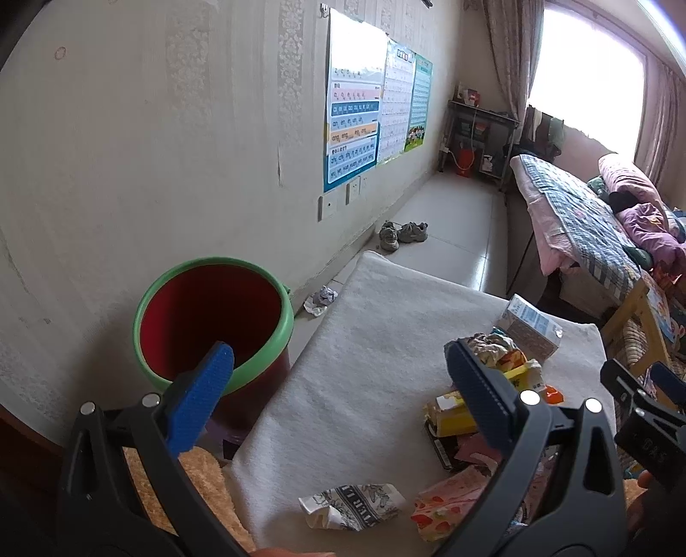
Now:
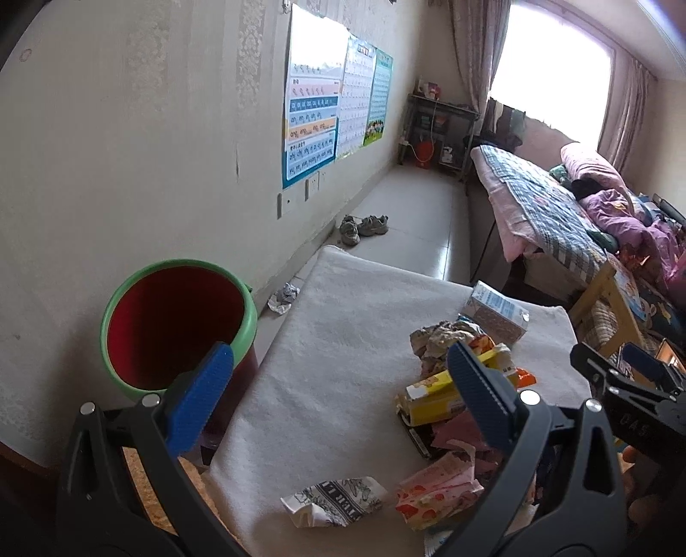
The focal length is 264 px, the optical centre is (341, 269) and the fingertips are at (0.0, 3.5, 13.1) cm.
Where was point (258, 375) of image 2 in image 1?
[290, 376]
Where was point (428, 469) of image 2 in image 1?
[448, 481]
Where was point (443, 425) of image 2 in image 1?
[469, 438]
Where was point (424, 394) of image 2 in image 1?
[453, 405]
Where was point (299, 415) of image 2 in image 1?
[328, 418]
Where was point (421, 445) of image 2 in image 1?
[444, 456]
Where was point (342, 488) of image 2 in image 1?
[361, 493]
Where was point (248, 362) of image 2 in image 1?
[281, 362]
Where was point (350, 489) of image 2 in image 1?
[369, 494]
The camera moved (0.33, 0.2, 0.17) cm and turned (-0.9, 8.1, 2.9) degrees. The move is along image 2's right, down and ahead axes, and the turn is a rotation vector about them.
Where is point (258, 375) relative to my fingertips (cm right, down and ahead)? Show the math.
In image 1: (290, 376)
Lens distortion: small
Without the rotation = (290, 376) rotated by (0.9, -8.1, -2.9) degrees = (256, 379)
Disparity in y = 379 - 375 = 4 px, too small to triangulate
Depth ≈ 27.7 cm
Right of the camera ≈ -9.6 cm
Down from the camera ≈ 12.3 cm
Offset = (right, down, depth) - fingertips = (-9.6, 12.3, 27.7) - (0.0, 3.5, 13.1) = (-9.6, 8.8, 14.6) cm
Would closing now pinch that exact spot? no
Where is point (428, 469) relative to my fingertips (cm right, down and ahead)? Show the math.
In image 1: (448, 481)
Lens distortion: too large to triangulate
Depth ≈ 18.4 cm
Right of the camera ≈ 8.1 cm
Down from the camera ≈ 18.7 cm
Offset = (right, down, depth) - fingertips = (8.1, 18.7, 18.4) - (0.0, 3.5, 13.1) = (8.1, 15.2, 5.3) cm
Would closing now pinch that exact spot? no
